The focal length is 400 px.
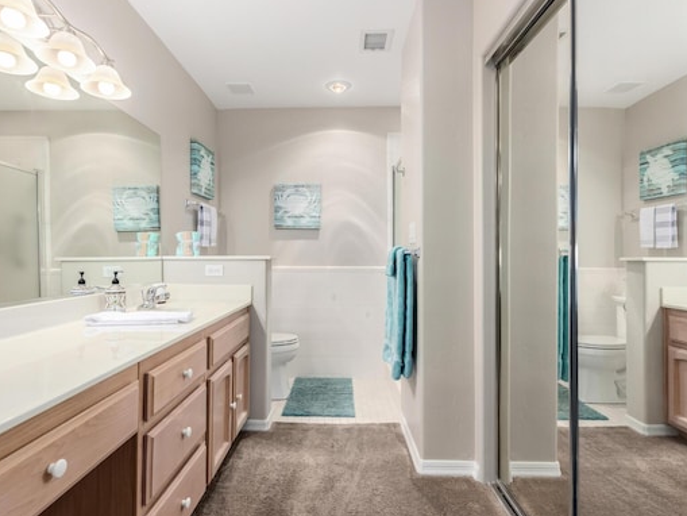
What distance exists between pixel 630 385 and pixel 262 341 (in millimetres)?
1897

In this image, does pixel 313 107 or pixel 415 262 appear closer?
pixel 415 262

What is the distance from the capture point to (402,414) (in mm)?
2596

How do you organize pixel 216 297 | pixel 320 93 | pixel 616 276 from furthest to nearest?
pixel 320 93 → pixel 216 297 → pixel 616 276

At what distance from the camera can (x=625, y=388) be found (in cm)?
106

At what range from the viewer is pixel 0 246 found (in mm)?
1338

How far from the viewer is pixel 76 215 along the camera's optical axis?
5.62 feet

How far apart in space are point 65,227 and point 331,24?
1.80 meters

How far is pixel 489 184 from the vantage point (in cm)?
188

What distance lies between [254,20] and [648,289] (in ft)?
7.58

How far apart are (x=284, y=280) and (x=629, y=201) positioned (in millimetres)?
2835

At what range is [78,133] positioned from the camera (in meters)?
1.72

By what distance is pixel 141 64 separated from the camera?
7.38ft

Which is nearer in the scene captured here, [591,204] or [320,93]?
[591,204]

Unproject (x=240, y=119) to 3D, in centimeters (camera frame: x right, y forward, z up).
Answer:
(-94, 365, 127)

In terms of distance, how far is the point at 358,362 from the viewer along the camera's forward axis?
11.6ft

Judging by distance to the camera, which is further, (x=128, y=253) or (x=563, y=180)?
(x=128, y=253)

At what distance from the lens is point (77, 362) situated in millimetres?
1028

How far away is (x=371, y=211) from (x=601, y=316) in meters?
2.55

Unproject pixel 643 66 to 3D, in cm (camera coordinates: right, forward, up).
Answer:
(70, 96, 45)

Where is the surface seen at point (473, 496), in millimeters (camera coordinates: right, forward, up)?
(570, 1821, -1052)

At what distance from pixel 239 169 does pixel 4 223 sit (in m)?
2.41

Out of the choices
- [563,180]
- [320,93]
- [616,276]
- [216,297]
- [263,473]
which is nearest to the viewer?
[616,276]
